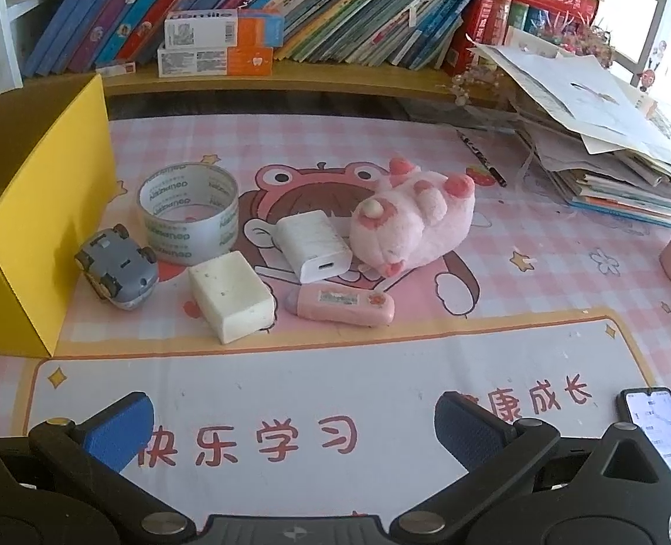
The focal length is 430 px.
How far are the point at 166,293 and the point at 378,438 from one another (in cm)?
18.3

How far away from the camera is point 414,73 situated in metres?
0.592

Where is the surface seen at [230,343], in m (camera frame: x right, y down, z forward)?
(-0.071, 0.048, 0.287)

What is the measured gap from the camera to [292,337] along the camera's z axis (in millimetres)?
299

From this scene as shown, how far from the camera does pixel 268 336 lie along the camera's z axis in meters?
0.296

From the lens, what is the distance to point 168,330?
0.285 meters

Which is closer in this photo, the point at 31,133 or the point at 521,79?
the point at 31,133

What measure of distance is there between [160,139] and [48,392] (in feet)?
1.046

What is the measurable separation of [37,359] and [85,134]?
181 mm

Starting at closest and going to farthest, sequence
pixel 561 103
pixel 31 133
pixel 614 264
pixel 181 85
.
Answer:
1. pixel 31 133
2. pixel 561 103
3. pixel 614 264
4. pixel 181 85

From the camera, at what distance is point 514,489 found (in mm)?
64

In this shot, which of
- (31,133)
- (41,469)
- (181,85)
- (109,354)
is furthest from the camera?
(181,85)

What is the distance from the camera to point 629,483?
0.055 meters

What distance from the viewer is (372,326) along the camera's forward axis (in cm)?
30.8

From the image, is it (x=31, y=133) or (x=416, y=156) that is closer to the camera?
(x=31, y=133)

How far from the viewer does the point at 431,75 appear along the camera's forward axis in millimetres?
599

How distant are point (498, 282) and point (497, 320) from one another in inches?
1.74

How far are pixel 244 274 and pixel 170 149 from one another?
23.1cm

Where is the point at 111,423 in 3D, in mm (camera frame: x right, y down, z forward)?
(-54, 37, 91)

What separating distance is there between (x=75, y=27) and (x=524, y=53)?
1.962 feet

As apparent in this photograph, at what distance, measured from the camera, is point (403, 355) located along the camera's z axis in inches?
11.88

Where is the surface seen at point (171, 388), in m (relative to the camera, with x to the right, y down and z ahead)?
(-0.103, 0.073, 0.257)
